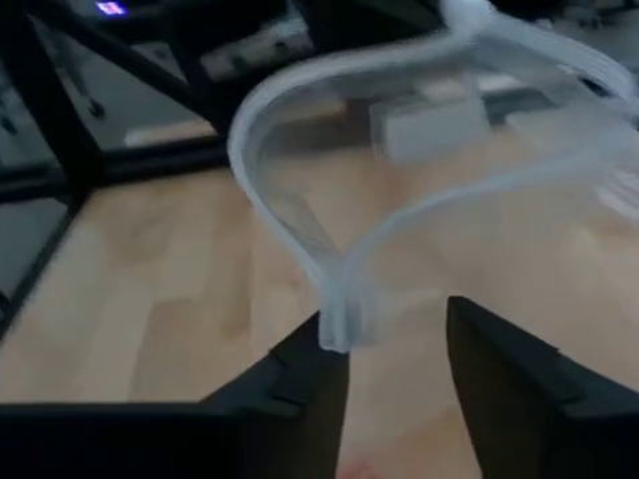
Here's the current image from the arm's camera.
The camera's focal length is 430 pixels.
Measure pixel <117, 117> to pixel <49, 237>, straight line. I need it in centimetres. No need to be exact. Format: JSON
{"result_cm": 270}
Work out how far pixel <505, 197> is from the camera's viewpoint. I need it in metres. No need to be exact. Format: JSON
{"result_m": 0.43}
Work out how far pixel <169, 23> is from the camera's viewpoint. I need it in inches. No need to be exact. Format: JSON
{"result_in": 7}
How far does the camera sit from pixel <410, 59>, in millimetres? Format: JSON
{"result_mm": 157}
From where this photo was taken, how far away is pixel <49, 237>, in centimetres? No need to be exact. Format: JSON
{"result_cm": 49}
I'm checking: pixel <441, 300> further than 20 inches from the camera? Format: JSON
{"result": false}
